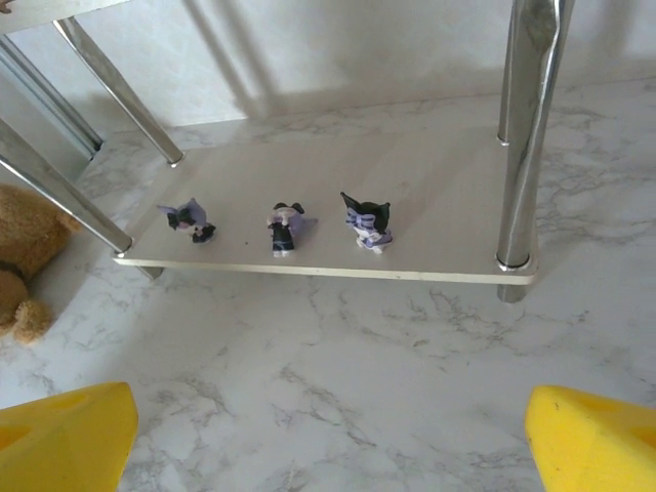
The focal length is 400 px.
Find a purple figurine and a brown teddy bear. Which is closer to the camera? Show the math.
Purple figurine: at (188, 217), depth ~ 44.0 cm
Brown teddy bear: at (35, 230), depth ~ 59.9 cm
Compare the depths: 44.0 < 59.9
Answer: purple figurine
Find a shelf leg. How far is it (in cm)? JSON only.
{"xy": [540, 21], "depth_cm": 18.8}
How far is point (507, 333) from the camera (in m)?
0.386
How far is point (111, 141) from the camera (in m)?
0.832
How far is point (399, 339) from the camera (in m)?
0.414
